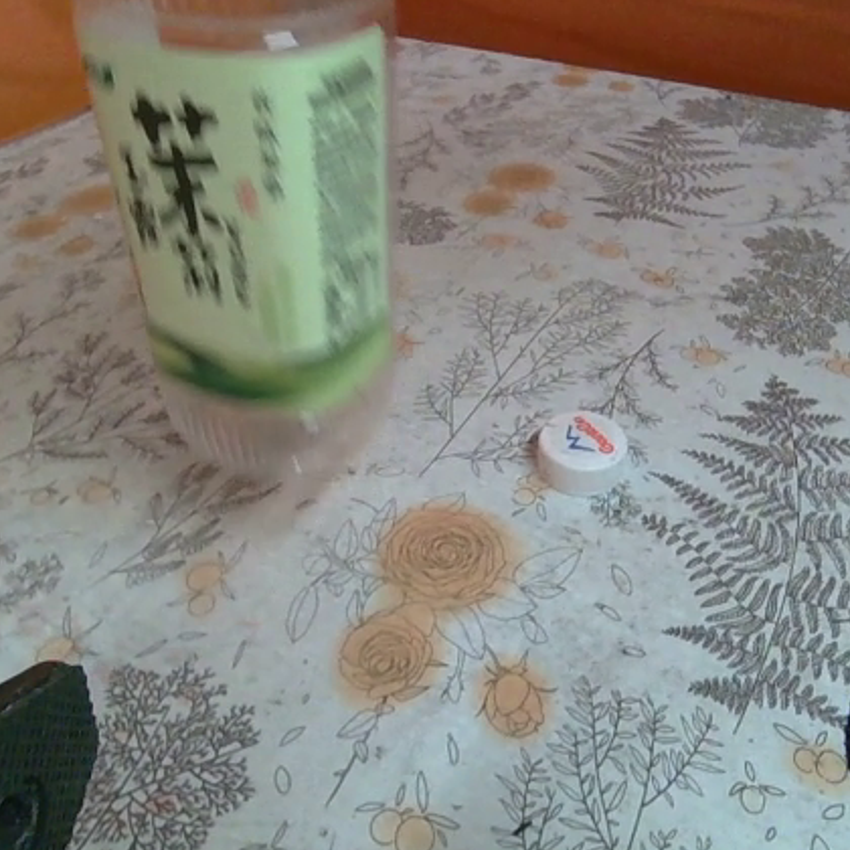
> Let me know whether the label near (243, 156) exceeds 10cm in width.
no
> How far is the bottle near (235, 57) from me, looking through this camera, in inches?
The bottle near (235, 57) sits about 6.1in away.
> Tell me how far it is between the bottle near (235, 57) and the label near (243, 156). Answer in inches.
I'd say 0.8in.
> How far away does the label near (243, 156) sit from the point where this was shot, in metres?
Its depth is about 0.167m.
